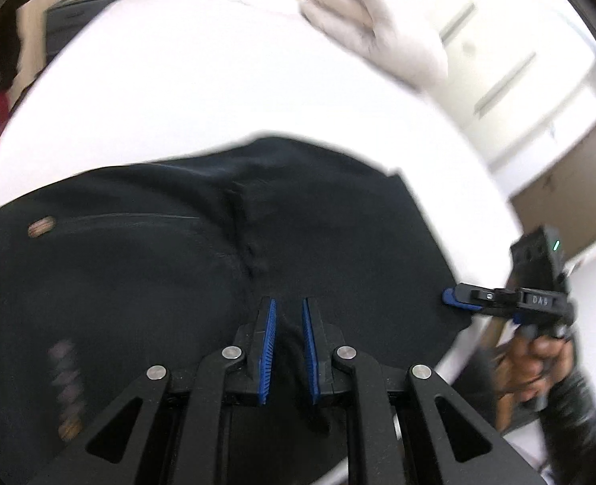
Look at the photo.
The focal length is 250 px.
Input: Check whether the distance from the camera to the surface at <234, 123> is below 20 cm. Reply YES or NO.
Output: NO
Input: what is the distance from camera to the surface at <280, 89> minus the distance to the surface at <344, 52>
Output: -47.5 cm
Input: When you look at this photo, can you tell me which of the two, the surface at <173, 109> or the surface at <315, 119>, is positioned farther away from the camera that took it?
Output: The surface at <315, 119>
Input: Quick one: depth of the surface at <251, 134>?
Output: 34.9 cm
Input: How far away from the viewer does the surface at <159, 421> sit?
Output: 4.7 cm
